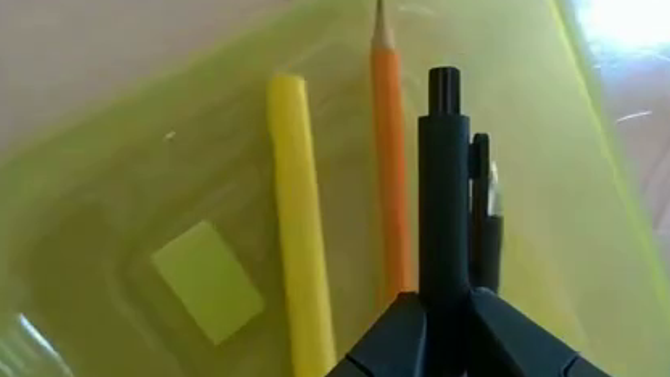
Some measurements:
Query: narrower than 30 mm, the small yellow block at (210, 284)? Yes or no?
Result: yes
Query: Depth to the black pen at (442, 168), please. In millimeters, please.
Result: 95 mm
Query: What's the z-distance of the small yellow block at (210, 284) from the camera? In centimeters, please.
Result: 11.8 cm
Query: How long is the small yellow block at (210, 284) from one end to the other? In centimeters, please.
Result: 2.6 cm
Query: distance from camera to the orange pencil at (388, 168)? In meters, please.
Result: 0.141 m
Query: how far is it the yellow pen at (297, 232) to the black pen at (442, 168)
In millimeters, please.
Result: 44 mm
